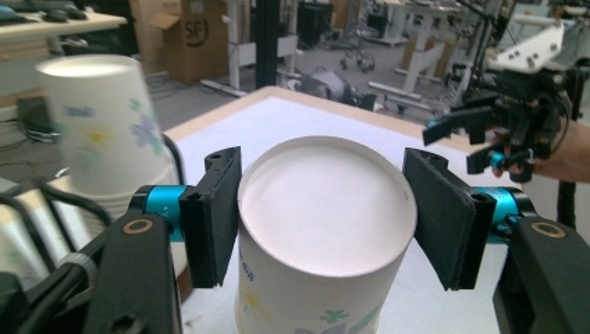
camera range to the cup seen at 100,110 (centimeters): 18.1
object length the cup seen at 100,110 (centimeters): 9.1
